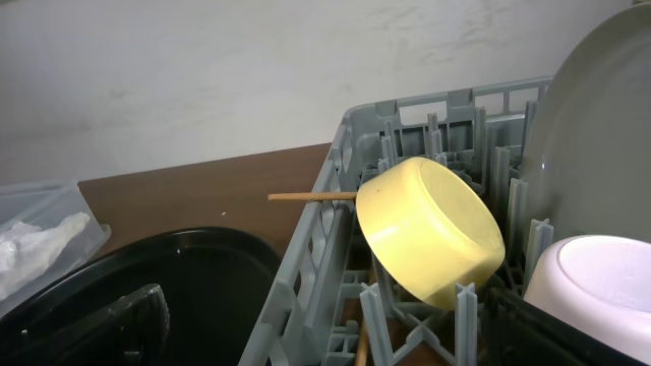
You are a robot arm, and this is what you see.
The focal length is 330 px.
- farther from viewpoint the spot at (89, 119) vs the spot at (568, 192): spot at (89, 119)
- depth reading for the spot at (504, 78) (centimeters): 53.6
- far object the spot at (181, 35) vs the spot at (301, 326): spot at (181, 35)
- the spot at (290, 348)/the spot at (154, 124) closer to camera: spot at (290, 348)
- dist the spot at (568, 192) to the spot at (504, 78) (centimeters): 34.0
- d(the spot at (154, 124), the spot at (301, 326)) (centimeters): 59.8
